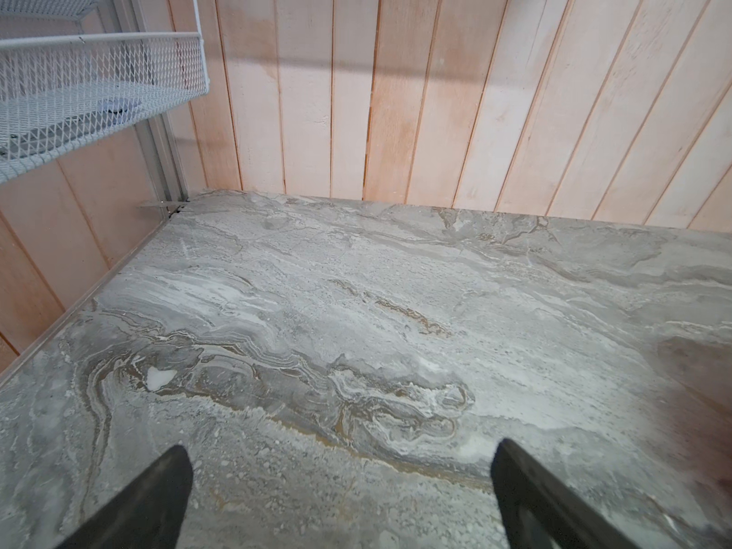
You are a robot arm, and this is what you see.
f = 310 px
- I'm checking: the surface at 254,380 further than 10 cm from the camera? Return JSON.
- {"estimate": true}
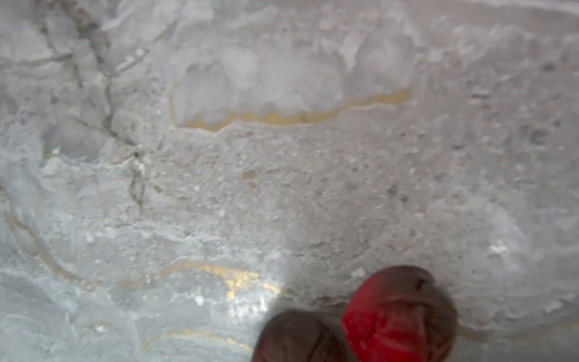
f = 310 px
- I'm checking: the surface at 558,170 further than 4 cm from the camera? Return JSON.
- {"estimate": true}
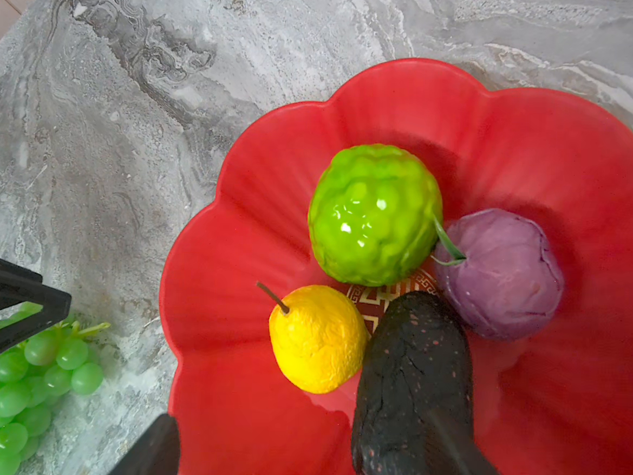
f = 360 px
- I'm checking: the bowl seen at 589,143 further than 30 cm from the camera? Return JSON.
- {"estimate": false}
